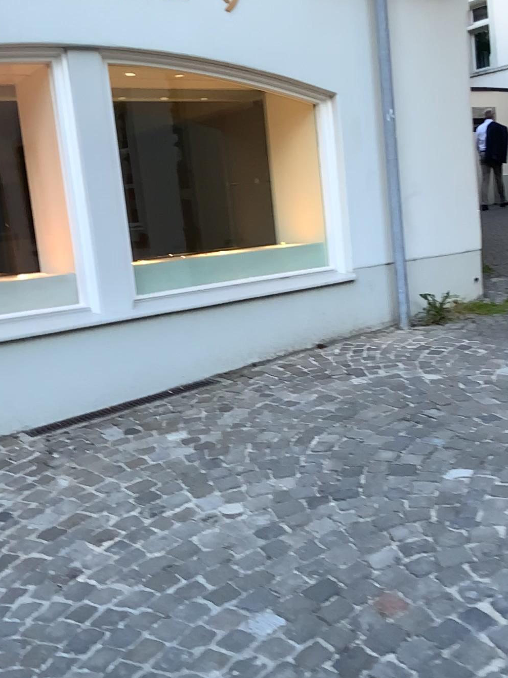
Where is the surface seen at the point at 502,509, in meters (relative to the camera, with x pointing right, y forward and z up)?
(0.82, 2.67, -0.56)

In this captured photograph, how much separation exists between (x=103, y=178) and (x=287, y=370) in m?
1.45

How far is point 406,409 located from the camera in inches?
149

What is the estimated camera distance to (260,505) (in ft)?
9.85

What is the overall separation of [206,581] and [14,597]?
60 cm

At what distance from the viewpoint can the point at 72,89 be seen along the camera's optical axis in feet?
13.7

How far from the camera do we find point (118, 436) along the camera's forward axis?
3.91m

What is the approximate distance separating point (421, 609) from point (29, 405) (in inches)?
97.3

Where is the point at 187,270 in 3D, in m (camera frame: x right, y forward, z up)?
(-0.39, 4.83, 0.40)

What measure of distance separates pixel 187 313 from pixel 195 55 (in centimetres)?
142

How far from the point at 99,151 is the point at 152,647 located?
8.97 feet

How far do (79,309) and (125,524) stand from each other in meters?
1.61

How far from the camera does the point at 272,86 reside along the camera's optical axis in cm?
484

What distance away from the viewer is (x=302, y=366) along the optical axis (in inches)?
184

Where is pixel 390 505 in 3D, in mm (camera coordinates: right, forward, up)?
(477, 2842, -577)

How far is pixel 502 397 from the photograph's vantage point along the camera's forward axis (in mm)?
3761

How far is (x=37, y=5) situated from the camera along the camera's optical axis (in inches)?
156

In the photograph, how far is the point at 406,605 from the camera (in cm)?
226
